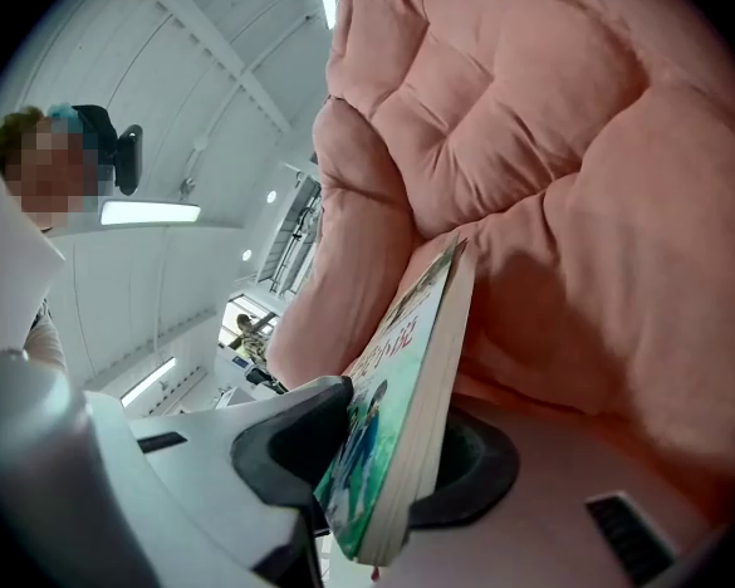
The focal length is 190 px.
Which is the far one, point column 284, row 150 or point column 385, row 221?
point column 284, row 150

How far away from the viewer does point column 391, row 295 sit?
29.4 centimetres

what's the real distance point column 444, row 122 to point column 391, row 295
27.4 centimetres

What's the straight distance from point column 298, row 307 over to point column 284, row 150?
361.5 centimetres

